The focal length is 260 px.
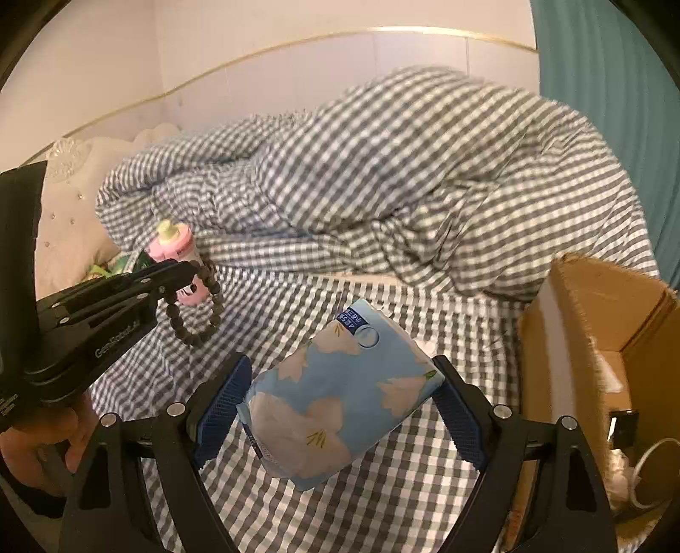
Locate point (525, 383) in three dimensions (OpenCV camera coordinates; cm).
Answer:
(20.3, 10.7, 22.0)

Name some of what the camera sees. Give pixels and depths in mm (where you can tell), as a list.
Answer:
- bead bracelet (198,310)
- tissue pack (340,395): 90 mm
- cardboard box (612,340)

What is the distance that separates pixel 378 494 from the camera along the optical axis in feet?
0.628

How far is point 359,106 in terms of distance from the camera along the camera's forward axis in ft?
0.930

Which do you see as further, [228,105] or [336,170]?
[228,105]

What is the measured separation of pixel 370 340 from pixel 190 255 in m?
0.406

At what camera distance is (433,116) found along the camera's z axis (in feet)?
0.881

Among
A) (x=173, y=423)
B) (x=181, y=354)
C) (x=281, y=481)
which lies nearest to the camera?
(x=173, y=423)

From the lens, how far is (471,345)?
30.7 cm

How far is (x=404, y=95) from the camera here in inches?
10.53

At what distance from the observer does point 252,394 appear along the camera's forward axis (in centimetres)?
9.6

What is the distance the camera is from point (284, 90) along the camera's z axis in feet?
3.228

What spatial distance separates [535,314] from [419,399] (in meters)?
0.225

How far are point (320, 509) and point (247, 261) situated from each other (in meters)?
0.409

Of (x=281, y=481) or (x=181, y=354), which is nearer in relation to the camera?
(x=281, y=481)

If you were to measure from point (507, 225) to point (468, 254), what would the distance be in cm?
7.0

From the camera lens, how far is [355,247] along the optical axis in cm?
41.5

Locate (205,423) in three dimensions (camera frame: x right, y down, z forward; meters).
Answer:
(-0.043, 0.044, 0.067)
